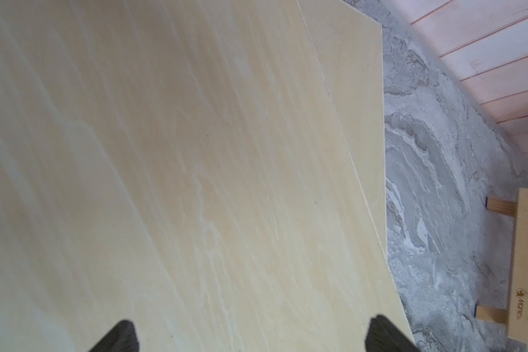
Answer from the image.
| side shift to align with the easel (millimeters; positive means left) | -328 |
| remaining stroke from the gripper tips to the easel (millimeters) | 175 |
